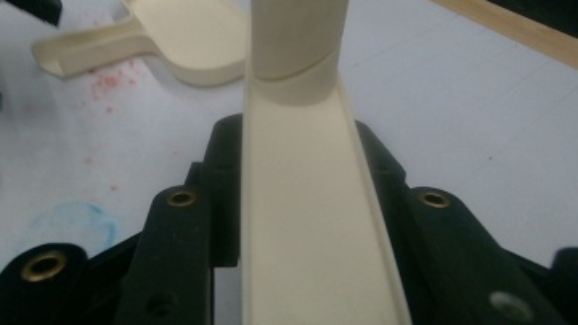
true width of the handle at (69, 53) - 0.03 m
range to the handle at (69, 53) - 0.26 m
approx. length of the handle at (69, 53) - 0.09 m
